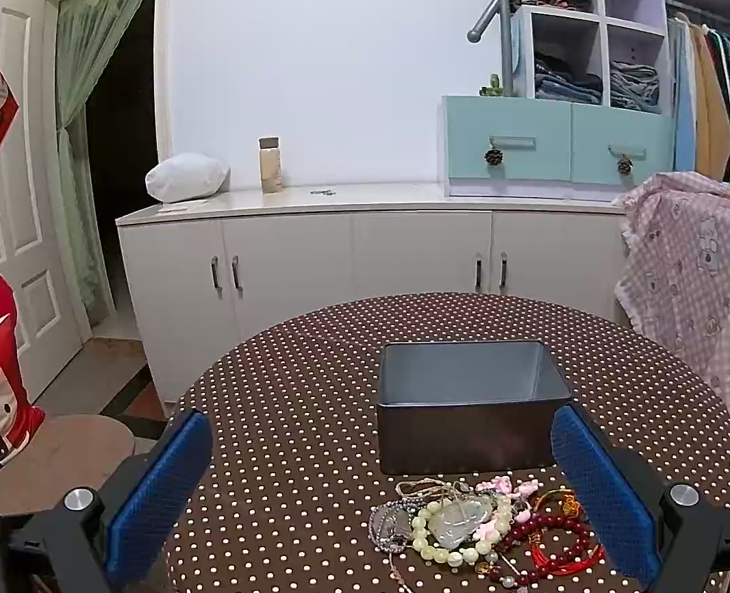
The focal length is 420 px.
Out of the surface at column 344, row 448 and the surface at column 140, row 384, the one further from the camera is the surface at column 140, row 384.
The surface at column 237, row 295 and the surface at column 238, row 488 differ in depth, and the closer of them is the surface at column 238, row 488.
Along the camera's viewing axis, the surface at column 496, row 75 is 1.20 meters out.
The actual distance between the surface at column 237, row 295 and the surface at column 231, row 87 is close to 0.84 meters.
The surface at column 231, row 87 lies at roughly 1.43 meters from the camera.
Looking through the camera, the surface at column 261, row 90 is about 1.43 meters away.
